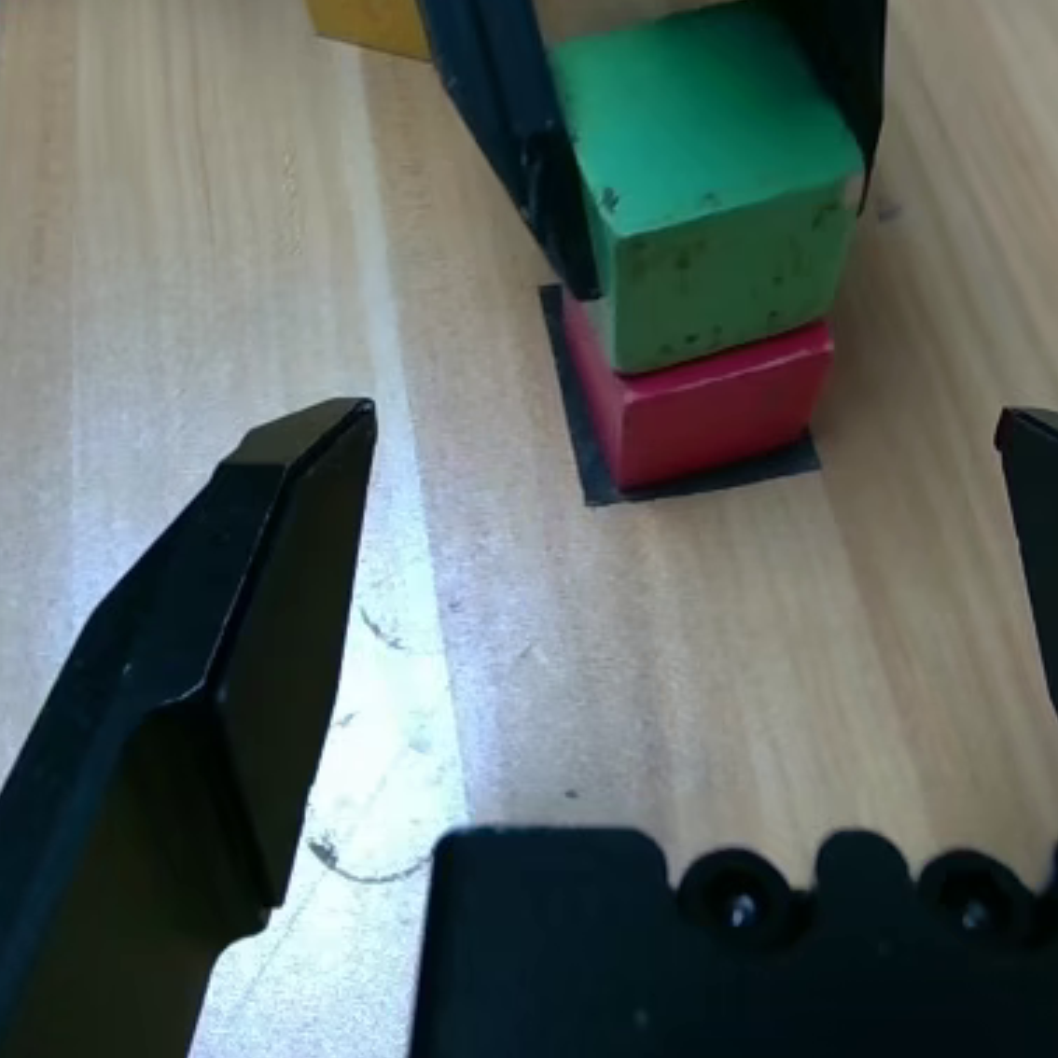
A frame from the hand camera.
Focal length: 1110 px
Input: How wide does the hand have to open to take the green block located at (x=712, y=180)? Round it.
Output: 4 centimeters
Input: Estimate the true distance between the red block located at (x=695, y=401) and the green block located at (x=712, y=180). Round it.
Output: 5 centimeters
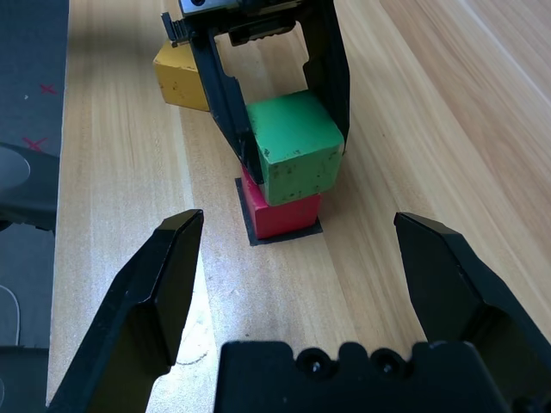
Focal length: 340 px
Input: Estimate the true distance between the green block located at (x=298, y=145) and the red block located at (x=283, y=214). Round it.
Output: 5 centimeters
